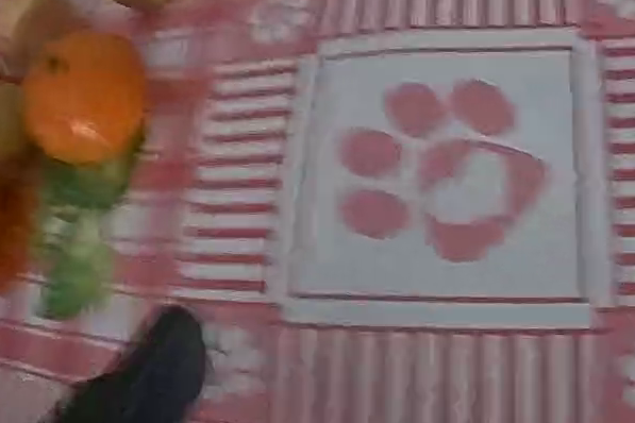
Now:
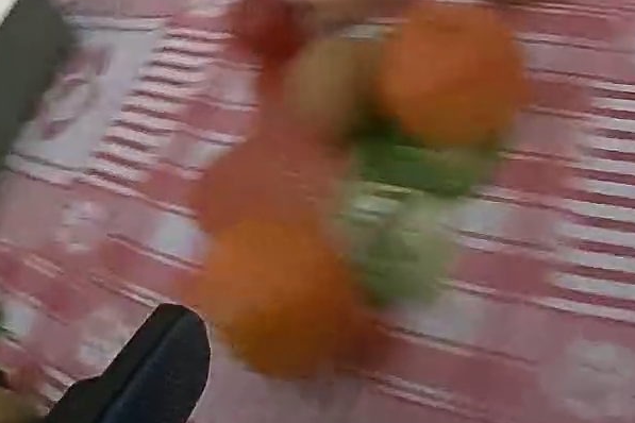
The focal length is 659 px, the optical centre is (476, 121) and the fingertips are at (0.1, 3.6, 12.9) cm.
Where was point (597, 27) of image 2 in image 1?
[224, 9]
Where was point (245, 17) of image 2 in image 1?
out of view
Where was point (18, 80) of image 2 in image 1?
out of view
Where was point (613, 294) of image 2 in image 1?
[226, 278]
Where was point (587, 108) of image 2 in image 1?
[210, 96]
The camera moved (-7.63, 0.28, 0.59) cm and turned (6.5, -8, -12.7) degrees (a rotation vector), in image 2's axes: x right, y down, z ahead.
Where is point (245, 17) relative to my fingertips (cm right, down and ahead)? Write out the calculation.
In image 1: out of view, so can't triangulate
Estimated depth: about 18.9 cm
Right of the camera: about -7.0 cm
Down from the camera: about -3.2 cm
From the fingertips = (right, down, depth) - fingertips = (-7.0, -3.2, 18.9) - (0.1, 3.6, 12.9) = (-7.1, -6.8, 6.0) cm
Between the fingers? no
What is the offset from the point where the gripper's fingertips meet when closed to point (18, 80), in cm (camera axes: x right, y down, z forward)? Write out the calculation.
In image 1: out of view, so can't triangulate
Estimated depth: about 19.8 cm
Right of the camera: about -16.7 cm
Down from the camera: about -1.5 cm
From the fingertips = (right, down, depth) - fingertips = (-16.7, -1.5, 19.8) - (0.1, 3.6, 12.9) = (-16.8, -5.1, 6.9) cm
Between the fingers? no
